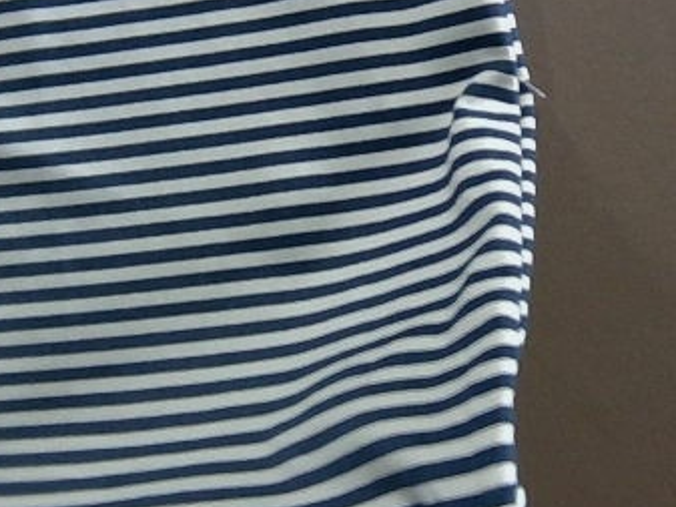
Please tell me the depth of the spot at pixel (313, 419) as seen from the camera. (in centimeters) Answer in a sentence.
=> The spot at pixel (313, 419) is at a depth of 20 centimetres.
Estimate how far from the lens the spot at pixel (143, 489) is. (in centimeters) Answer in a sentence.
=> The spot at pixel (143, 489) appears at a camera distance of 21 centimetres.
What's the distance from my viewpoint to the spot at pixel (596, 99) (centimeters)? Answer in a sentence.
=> The spot at pixel (596, 99) is at a depth of 21 centimetres.
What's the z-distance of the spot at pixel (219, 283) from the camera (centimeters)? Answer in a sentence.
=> The spot at pixel (219, 283) is at a depth of 21 centimetres.
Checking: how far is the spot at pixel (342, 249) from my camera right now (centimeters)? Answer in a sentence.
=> Measured from the camera, the spot at pixel (342, 249) is 21 centimetres away.
